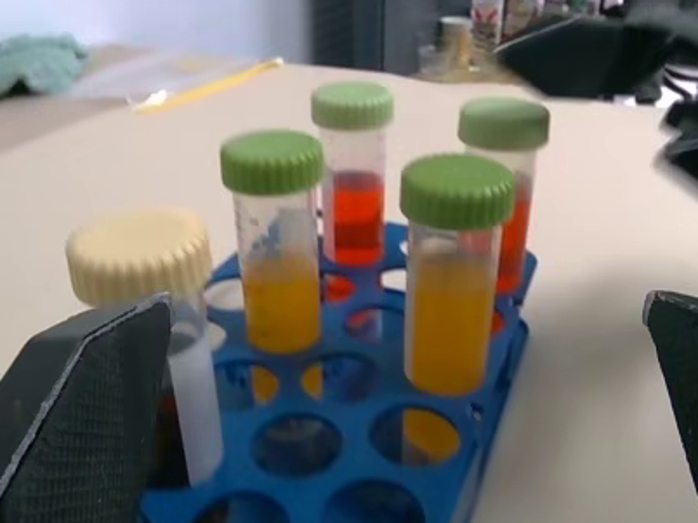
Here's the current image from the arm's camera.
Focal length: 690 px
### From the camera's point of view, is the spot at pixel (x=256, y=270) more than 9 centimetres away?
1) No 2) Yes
2)

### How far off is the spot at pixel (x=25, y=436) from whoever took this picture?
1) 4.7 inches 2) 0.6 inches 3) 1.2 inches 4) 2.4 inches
4)

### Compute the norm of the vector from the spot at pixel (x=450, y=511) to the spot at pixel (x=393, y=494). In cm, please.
1.9 centimetres

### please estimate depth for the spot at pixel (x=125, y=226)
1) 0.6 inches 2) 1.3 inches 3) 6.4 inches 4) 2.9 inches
3)

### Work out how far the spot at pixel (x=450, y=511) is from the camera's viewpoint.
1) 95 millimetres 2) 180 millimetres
2)

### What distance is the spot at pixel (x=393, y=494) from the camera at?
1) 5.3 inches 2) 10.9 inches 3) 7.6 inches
3)

